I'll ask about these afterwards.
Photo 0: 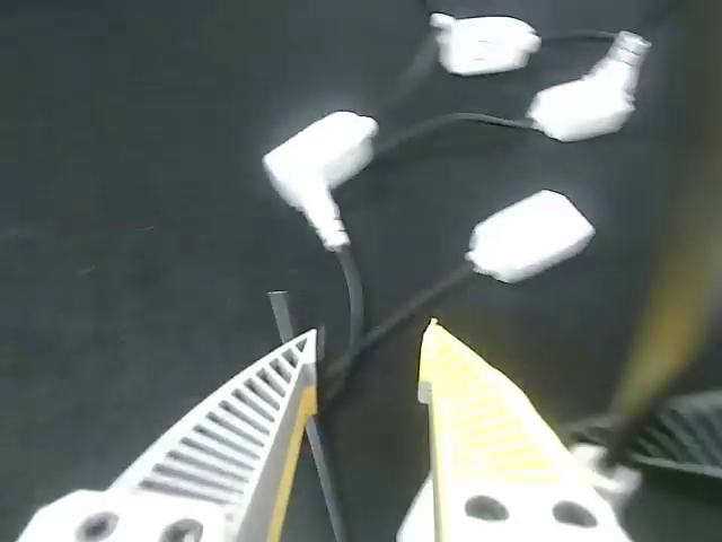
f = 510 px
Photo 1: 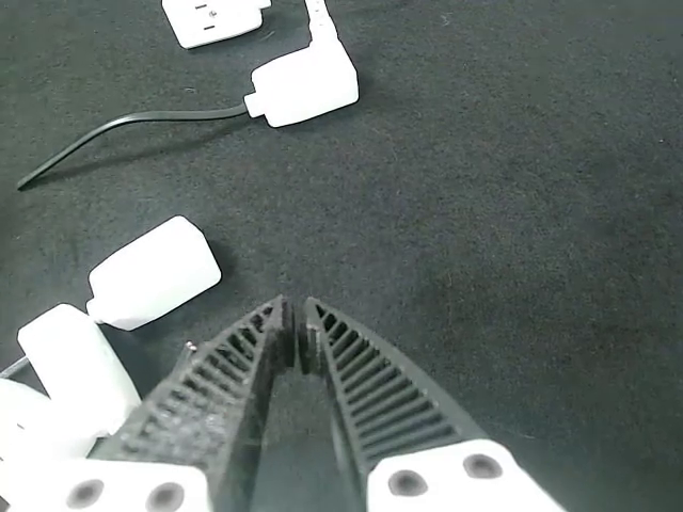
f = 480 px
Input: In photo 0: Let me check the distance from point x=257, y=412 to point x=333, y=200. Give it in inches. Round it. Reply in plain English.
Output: 8 inches or so.
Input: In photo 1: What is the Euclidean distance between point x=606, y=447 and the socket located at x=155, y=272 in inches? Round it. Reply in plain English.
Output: Approximately 7 inches.
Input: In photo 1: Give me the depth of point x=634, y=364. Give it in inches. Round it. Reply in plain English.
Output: Maybe 7 inches.
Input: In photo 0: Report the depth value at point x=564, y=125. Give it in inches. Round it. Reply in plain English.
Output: Roughly 12 inches.
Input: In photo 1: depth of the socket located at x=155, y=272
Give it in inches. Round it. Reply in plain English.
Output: About 8 inches.
